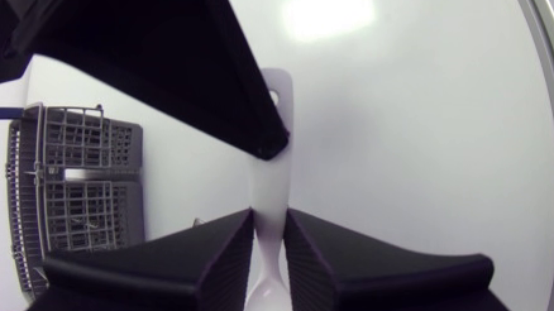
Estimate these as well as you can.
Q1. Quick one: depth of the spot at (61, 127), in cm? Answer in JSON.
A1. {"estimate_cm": 18.8}

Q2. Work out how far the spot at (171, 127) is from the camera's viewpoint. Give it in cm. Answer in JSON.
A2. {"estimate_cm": 25.9}

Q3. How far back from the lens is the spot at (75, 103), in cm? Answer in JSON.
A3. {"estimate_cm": 35.6}

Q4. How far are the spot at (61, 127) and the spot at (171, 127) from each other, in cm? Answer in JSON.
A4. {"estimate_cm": 10.6}

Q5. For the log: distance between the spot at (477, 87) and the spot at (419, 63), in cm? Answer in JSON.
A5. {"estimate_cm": 4.4}

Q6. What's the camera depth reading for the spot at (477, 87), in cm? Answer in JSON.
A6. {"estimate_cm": 15.3}

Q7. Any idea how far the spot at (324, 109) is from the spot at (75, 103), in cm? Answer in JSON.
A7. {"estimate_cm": 38.0}

